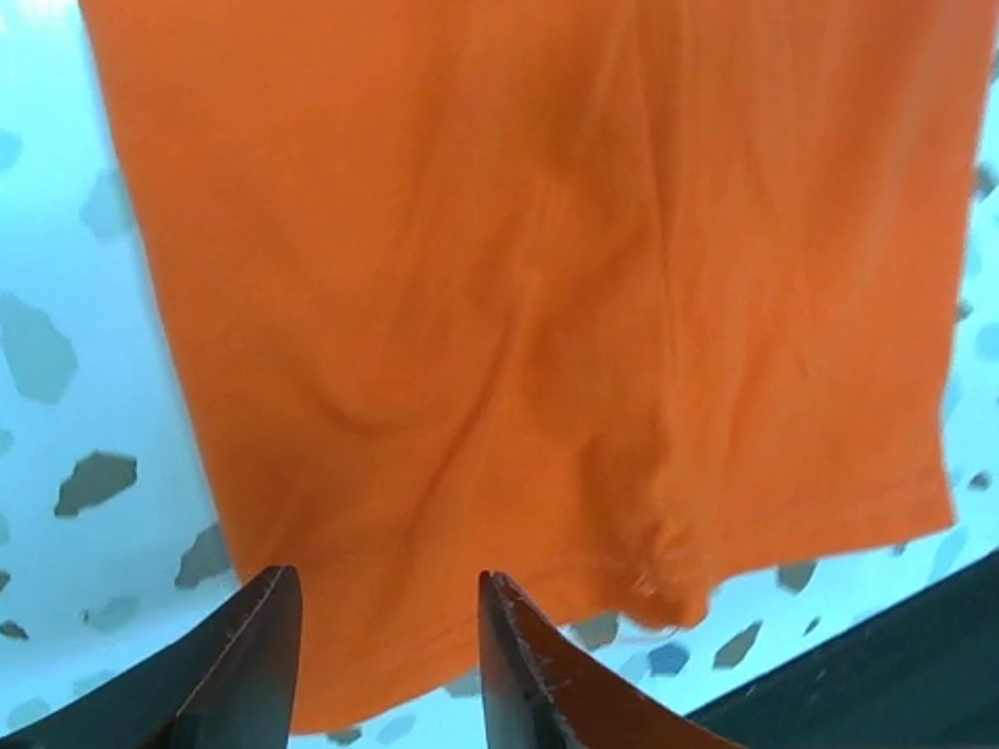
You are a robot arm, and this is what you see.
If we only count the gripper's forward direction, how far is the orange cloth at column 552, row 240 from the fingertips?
about 7.4 centimeters
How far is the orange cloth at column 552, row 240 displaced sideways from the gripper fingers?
right 3.5 centimeters
